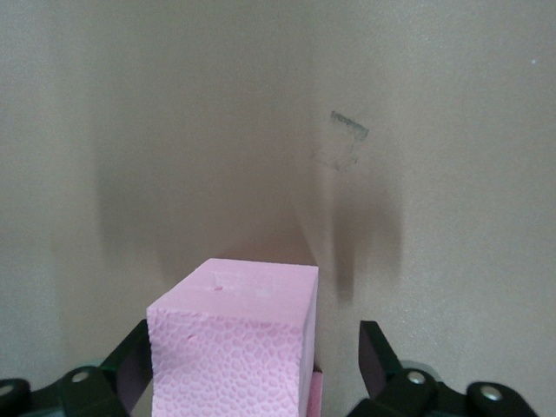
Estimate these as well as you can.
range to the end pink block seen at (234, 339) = 119 mm
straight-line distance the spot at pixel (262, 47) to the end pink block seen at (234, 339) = 132 mm
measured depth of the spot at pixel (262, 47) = 162 mm
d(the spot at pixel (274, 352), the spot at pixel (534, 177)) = 138 mm
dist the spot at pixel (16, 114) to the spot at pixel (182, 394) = 180 mm
